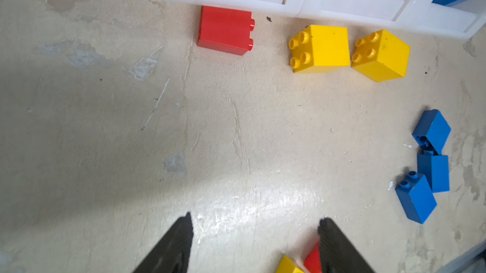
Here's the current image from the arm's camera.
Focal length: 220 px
<question>What's the forward offset of the yellow brick located at (381, 56) from the fingertips along the tool axis?</question>
<answer>13.9 cm</answer>
<question>In a straight line, how far is the blue lego located at (414, 192) from the fingertips?</question>
<answer>21.3 cm</answer>
<question>What's the image-vertical offset of the yellow brick located at (381, 56) from the gripper's line in the wrist camera?</question>
<answer>Up: 3.4 cm</answer>
<question>left or right for the yellow brick located at (381, 56)</question>
<answer>Right</answer>
